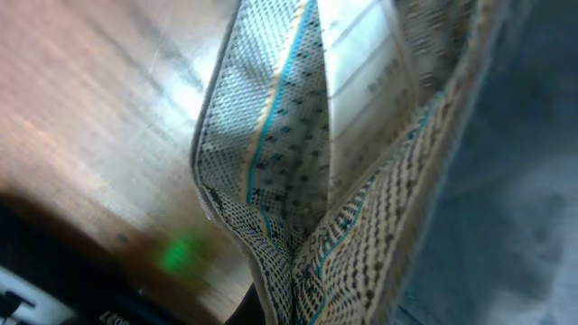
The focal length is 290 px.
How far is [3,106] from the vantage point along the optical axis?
12.9 centimetres

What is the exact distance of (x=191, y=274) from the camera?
0.556 ft

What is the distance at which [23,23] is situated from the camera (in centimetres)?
11.2

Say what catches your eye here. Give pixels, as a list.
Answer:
- speckled band (299, 180)

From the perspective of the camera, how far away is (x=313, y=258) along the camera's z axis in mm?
84

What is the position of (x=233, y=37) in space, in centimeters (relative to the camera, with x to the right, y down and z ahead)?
(-2.2, -4.7, 11.0)

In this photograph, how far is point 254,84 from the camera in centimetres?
11.5

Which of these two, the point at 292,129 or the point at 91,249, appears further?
the point at 91,249

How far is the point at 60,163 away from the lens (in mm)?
140

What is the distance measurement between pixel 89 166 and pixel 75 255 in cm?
6.3

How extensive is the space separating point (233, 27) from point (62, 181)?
0.12m

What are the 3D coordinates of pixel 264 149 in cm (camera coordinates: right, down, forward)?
(-1.1, -0.6, 12.1)

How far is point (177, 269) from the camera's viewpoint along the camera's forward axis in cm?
16.8

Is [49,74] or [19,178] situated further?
[19,178]

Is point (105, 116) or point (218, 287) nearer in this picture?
point (105, 116)

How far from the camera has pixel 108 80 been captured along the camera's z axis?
0.12 meters

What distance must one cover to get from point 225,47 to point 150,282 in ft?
0.47
